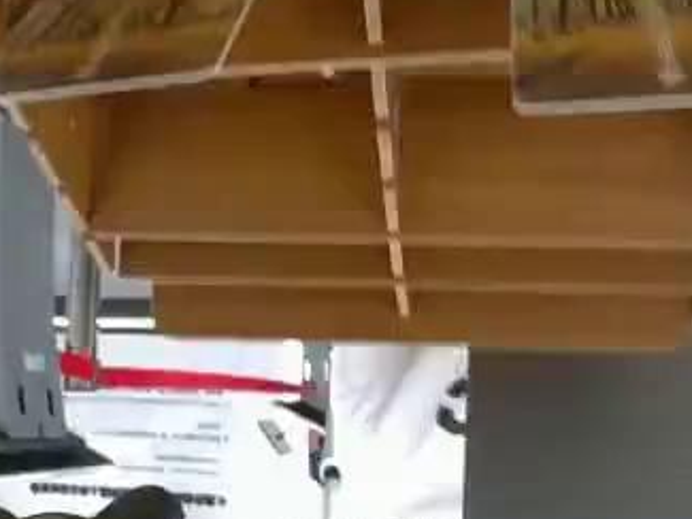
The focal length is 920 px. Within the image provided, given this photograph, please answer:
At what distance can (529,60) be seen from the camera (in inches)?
7.10

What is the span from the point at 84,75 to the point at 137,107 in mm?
137

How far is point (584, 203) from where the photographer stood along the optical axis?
11.45 inches

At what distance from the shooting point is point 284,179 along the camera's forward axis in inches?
11.84

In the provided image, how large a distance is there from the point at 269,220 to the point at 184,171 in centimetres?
3.4

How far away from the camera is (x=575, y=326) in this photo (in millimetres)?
329

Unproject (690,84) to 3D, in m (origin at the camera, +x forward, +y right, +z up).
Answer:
(0.172, 0.062, 0.032)

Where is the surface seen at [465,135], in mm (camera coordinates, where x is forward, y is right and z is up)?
(300, 38, 40)

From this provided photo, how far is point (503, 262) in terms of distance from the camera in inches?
12.23

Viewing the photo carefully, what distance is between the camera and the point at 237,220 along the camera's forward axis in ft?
0.980

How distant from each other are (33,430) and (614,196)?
1401 millimetres

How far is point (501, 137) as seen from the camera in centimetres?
29.9

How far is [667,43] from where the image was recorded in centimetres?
17.9

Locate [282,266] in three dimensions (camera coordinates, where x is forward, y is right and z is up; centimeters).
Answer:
(32.0, -2.3, -0.3)

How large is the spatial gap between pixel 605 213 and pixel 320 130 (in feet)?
0.307

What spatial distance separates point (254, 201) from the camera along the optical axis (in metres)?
0.300
